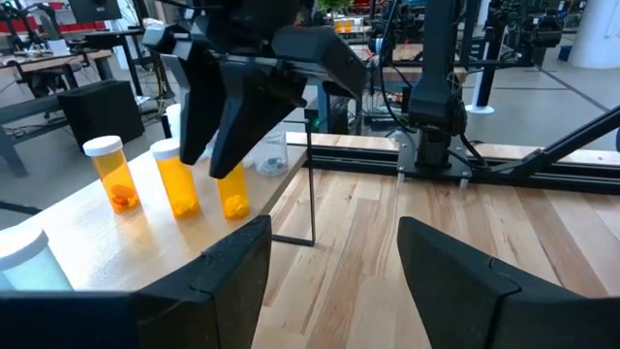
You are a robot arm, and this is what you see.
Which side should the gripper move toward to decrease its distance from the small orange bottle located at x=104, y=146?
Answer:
left
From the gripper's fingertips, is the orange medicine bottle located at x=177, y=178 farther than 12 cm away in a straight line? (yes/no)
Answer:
yes
